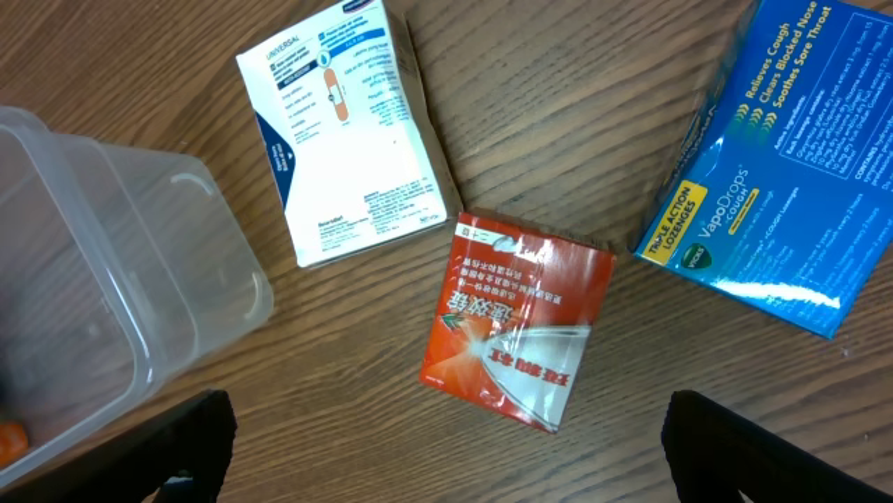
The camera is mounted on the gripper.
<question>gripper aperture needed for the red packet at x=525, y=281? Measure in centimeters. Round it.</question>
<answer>It's about 7 centimeters across.</answer>
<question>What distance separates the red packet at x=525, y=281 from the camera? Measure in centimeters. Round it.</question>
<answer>Roughly 20 centimeters from the viewpoint.</answer>
